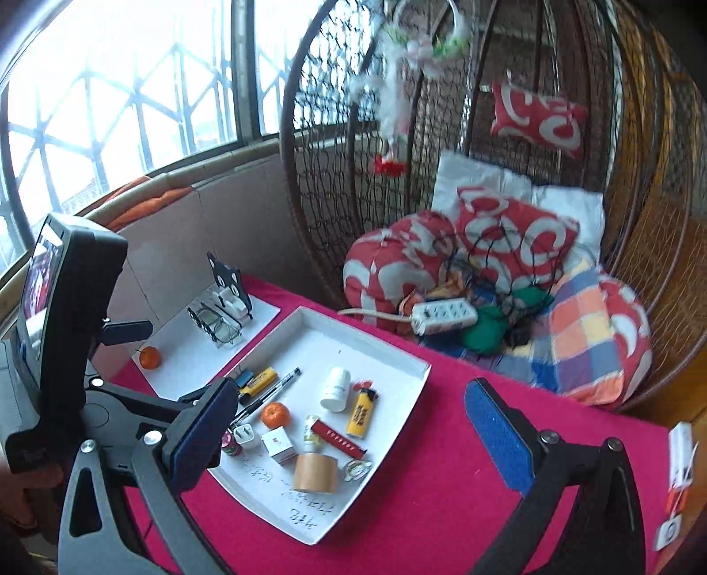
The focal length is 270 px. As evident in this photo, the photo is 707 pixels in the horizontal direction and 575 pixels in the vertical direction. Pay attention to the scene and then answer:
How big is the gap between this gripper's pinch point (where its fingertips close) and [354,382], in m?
0.298

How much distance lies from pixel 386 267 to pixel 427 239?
16.7 cm

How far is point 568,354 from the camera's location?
1.309 ft

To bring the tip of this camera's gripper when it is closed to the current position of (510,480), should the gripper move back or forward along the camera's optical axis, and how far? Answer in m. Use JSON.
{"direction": "back", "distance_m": 0.063}

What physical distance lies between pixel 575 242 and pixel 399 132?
1.884 feet

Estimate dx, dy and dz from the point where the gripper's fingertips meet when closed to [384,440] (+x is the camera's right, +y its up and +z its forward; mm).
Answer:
(44, -160, 209)

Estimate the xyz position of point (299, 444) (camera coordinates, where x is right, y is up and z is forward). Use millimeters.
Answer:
(-71, -202, 335)

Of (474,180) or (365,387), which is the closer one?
(365,387)

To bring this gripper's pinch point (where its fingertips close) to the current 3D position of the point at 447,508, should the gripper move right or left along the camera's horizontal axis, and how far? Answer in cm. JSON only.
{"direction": "right", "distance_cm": 12.3}

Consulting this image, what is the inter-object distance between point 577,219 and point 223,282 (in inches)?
36.87

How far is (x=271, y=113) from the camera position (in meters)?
0.766

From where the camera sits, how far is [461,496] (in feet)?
0.867

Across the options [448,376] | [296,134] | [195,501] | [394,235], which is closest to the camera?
[195,501]

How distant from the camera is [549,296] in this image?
0.551 m

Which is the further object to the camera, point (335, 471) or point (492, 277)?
point (492, 277)

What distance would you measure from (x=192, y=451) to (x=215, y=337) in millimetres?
422

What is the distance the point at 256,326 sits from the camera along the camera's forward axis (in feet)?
1.645

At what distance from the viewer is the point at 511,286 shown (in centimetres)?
64.6

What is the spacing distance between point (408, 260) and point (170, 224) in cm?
49.0

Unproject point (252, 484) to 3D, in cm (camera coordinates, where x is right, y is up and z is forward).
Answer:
(-13.3, -24.9, 28.6)

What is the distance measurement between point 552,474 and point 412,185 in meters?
0.812

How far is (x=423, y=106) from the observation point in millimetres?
636

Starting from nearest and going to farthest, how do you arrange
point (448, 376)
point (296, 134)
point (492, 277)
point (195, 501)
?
1. point (195, 501)
2. point (448, 376)
3. point (296, 134)
4. point (492, 277)

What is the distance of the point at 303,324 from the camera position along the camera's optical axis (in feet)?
1.629

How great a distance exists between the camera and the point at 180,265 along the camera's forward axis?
1.618 ft

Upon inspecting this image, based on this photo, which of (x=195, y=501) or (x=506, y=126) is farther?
(x=506, y=126)

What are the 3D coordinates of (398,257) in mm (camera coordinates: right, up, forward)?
(93, 81, 527)
